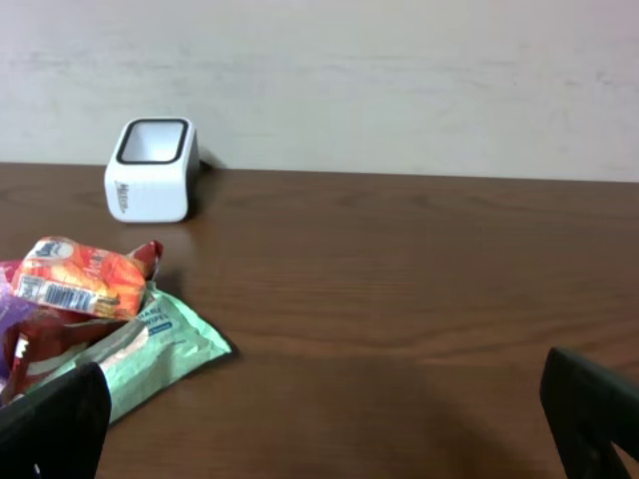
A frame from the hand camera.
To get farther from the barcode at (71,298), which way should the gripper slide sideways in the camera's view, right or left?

right

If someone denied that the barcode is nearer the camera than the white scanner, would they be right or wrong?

wrong

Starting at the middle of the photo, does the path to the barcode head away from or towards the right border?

away from

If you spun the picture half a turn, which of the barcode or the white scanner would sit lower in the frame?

the white scanner

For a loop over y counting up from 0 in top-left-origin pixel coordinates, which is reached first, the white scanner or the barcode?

the white scanner

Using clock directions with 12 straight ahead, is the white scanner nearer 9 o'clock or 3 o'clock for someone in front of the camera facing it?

3 o'clock

